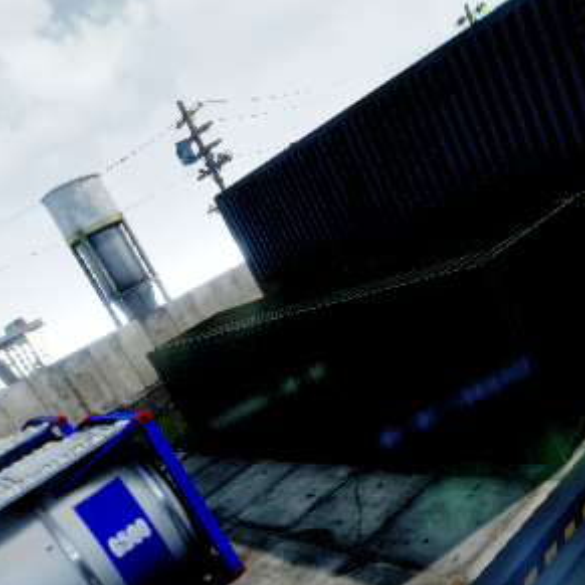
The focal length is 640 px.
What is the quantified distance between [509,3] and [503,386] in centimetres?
632

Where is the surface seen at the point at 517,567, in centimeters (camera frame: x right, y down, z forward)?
(88, 107, 230)

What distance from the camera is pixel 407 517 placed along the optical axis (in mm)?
8946

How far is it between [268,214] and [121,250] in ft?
97.6

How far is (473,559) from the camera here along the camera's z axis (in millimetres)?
7245

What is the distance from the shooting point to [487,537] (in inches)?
297

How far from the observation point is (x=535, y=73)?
36.3 feet

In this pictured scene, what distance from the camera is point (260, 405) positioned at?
1443 centimetres

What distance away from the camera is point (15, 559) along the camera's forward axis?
27.4 ft

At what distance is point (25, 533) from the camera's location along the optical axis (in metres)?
8.56

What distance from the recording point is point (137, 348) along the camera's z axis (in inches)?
1061

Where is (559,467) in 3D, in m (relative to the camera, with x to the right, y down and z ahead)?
(3.68, 2.41, 8.26)

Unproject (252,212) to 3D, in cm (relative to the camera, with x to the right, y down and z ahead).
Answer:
(-105, -209, 1898)

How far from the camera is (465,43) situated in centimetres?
1185

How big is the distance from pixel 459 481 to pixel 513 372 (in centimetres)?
207
